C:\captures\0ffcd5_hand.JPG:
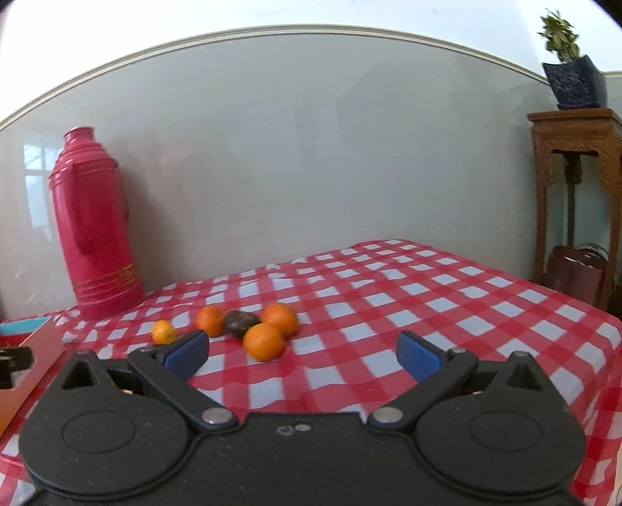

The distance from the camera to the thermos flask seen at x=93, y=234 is 0.403 m.
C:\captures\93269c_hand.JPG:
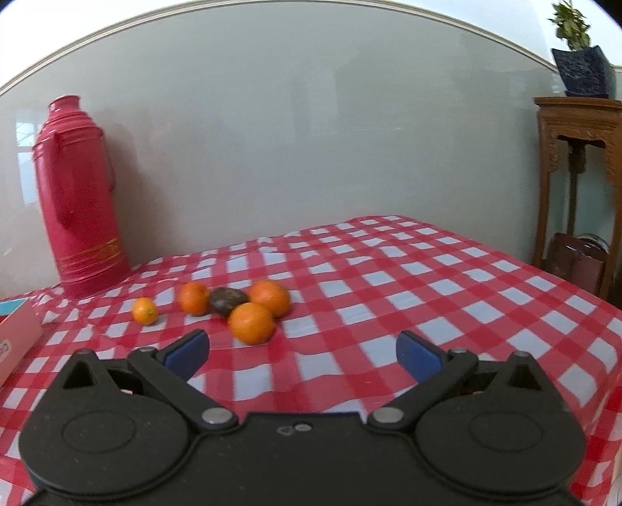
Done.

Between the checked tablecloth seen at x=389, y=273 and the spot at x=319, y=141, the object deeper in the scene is the spot at x=319, y=141.
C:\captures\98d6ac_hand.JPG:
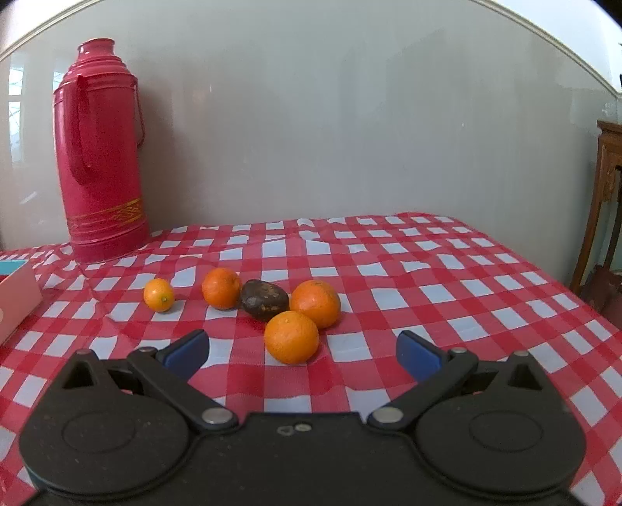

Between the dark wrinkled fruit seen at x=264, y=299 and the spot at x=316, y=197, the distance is 0.325 m.
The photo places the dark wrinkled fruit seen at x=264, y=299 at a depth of 0.245 m.
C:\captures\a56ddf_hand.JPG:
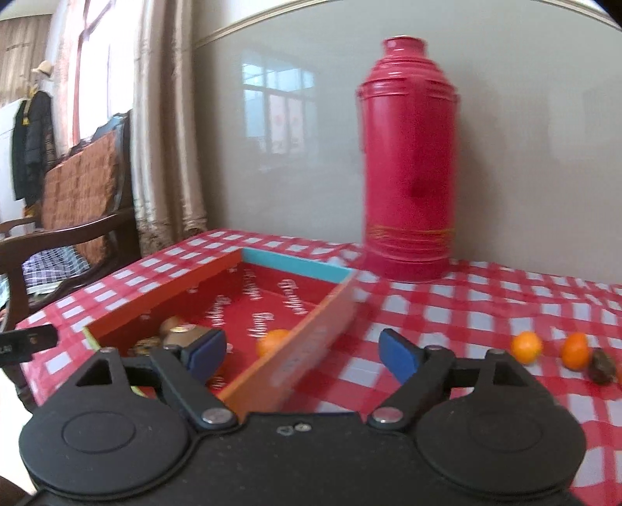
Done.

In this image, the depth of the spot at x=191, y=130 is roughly 0.645 m.
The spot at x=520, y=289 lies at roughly 0.348 m from the camera.
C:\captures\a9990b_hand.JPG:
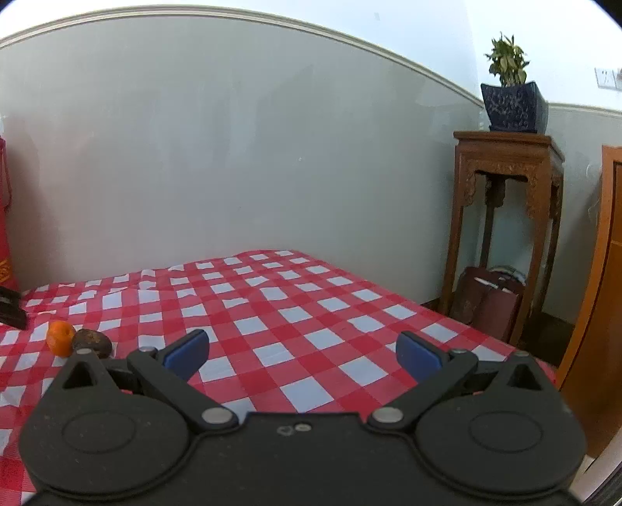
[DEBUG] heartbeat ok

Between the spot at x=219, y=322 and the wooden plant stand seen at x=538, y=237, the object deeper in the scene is the wooden plant stand seen at x=538, y=237.
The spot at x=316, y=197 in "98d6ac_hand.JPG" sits 0.526 m from the camera.
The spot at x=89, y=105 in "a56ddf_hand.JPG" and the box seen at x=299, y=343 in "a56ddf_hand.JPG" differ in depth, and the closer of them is the box seen at x=299, y=343 in "a56ddf_hand.JPG".
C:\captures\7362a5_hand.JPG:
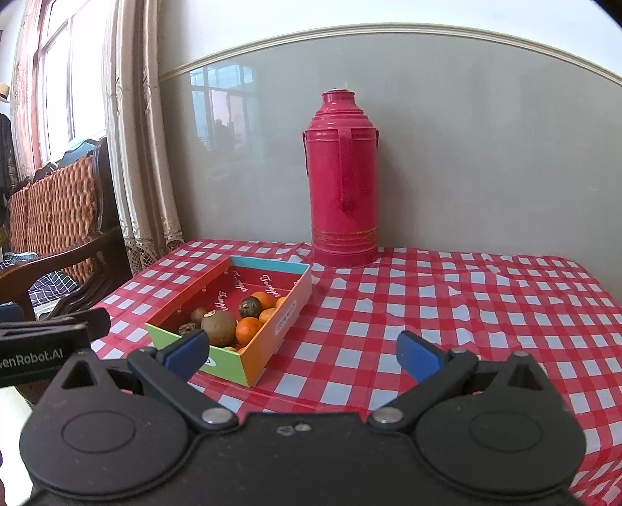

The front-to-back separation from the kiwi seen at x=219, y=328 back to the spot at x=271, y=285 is 0.164 m.
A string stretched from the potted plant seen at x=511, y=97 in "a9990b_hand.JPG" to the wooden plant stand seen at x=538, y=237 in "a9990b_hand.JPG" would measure 0.411 m.
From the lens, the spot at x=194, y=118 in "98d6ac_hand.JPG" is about 0.444 m away.
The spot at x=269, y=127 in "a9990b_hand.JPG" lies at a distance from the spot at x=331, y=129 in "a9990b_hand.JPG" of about 0.159 m.
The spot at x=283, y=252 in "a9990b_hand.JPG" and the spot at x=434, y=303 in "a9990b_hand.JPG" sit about 0.668 m from each other.
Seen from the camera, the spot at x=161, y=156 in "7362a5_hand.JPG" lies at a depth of 0.747 m.
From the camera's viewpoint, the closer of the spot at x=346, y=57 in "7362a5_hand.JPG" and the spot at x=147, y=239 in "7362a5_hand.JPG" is the spot at x=346, y=57 in "7362a5_hand.JPG".
